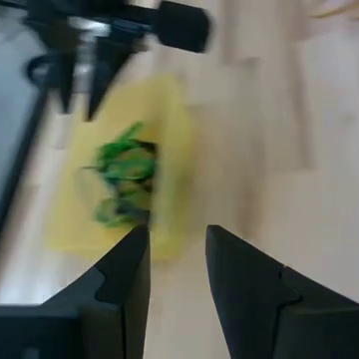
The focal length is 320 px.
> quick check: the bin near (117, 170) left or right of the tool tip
left
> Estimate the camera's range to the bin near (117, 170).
0.358 metres
